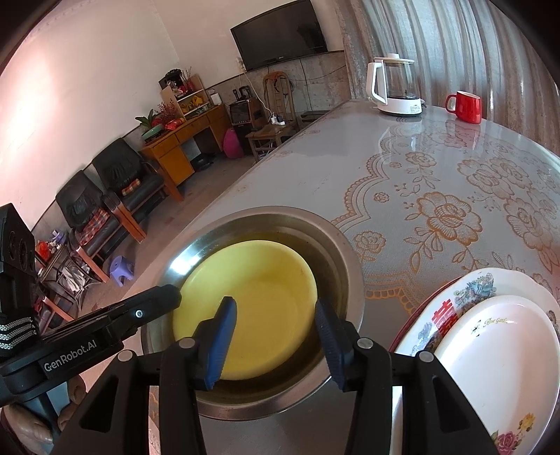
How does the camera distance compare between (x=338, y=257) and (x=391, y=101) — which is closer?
(x=338, y=257)

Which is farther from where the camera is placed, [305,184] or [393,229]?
[305,184]

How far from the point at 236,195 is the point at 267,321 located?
9.09 inches

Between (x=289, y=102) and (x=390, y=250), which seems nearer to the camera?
(x=390, y=250)

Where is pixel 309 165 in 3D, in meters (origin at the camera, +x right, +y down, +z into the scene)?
(0.057, -0.131, 0.339)

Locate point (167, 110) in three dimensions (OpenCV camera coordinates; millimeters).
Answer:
(-1386, -1723, 2115)

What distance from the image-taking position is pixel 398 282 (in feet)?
0.53

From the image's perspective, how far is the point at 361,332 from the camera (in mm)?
147

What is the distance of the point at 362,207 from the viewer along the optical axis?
0.781 feet

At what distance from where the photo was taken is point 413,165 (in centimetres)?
26.8

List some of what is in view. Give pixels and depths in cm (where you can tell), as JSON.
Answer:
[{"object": "steel basin", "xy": [347, 266], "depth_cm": 13.2}, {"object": "red mug", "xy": [466, 107]}, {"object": "white kettle", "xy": [394, 88], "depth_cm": 37.5}, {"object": "table", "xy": [350, 168], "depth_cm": 30.1}]

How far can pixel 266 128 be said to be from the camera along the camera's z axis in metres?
1.93

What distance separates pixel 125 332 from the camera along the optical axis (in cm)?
9.4

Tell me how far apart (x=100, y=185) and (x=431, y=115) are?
2990 millimetres

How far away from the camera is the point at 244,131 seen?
2.27 meters

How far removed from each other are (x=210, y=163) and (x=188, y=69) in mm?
1498

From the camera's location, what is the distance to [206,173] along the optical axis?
101.64 inches

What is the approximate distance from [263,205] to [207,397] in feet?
0.81
